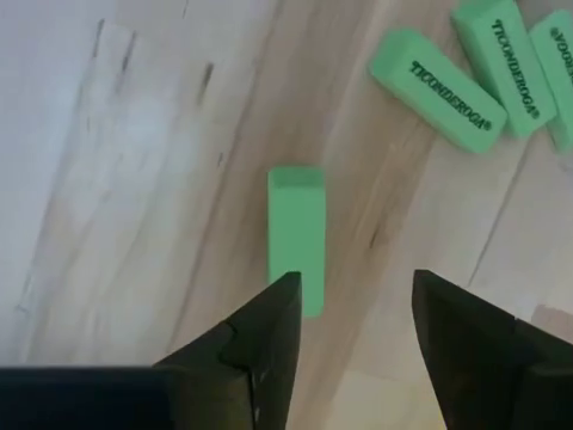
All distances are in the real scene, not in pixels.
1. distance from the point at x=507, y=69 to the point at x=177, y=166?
13.5 cm
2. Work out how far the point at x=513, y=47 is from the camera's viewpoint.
14.6 cm
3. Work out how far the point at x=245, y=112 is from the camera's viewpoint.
14.7 cm
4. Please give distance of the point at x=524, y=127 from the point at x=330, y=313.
11.5 cm
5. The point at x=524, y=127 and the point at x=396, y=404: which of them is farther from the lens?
the point at x=396, y=404
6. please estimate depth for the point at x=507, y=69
14.7 cm
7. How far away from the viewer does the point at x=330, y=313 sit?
16.8 cm
